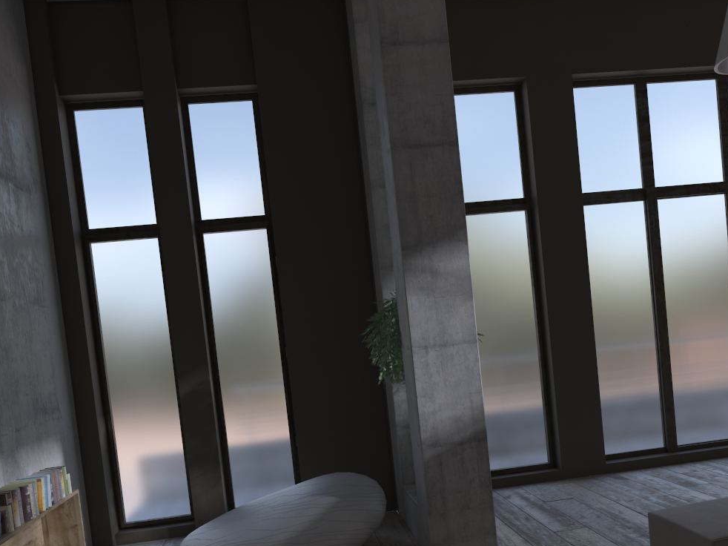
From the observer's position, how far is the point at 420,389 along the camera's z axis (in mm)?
4661

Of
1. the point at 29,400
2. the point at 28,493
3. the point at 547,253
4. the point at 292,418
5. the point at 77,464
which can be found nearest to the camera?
the point at 28,493

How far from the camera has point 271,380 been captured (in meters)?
6.51

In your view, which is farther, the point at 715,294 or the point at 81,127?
the point at 715,294

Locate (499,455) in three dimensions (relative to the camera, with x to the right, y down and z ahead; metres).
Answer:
(1.48, 1.98, 6.88)

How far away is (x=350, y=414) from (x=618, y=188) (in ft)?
12.8

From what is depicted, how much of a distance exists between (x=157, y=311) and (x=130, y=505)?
195cm

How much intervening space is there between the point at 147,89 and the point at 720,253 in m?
6.31

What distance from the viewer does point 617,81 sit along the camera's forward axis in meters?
7.47

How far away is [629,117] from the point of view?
294 inches

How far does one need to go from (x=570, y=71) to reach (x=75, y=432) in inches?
242

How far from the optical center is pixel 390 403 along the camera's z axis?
5971 mm

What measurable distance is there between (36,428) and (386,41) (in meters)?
3.94

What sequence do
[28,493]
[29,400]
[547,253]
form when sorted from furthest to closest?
[547,253] → [29,400] → [28,493]

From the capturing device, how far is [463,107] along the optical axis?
7.27 metres

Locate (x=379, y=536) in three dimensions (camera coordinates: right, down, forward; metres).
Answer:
(0.14, 2.27, 5.37)

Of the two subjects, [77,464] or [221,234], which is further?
[221,234]

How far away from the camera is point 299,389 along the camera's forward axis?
245 inches

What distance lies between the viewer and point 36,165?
6.00 meters

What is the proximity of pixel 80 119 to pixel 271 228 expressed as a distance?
2.08 metres

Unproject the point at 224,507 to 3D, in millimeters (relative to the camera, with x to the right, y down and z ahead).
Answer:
(-1346, 2230, 5998)

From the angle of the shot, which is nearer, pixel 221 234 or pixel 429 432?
pixel 429 432

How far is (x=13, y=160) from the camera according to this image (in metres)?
5.47
